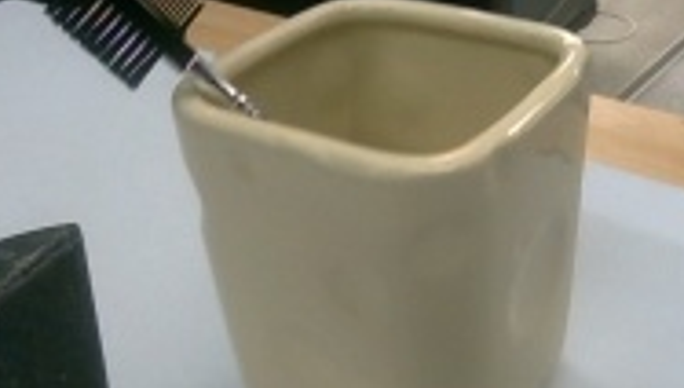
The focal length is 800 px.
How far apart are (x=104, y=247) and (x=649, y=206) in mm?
223

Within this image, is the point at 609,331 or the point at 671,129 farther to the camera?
the point at 671,129

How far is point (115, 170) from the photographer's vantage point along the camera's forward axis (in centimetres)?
38.4

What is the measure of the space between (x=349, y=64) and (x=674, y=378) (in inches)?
5.52

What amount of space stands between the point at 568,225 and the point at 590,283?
0.086m

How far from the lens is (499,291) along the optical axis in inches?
6.99

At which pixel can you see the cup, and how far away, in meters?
[396, 250], 0.163 meters

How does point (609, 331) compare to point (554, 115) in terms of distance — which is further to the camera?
point (609, 331)

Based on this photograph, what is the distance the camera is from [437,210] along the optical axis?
15.7 centimetres

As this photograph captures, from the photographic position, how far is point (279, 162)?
0.169 m

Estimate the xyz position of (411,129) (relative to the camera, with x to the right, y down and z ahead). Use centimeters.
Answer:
(2.2, -1.9, 24.4)

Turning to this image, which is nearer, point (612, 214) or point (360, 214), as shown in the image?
point (360, 214)

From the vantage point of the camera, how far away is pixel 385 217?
0.160 metres

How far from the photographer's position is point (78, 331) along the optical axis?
0.088 metres

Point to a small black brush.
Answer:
[122,5]

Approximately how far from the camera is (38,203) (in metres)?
0.366

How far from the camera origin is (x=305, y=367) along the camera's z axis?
0.203 m

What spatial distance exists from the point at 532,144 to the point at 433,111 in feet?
0.226

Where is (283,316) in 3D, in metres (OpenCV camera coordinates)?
(-0.014, 0.030, 0.197)
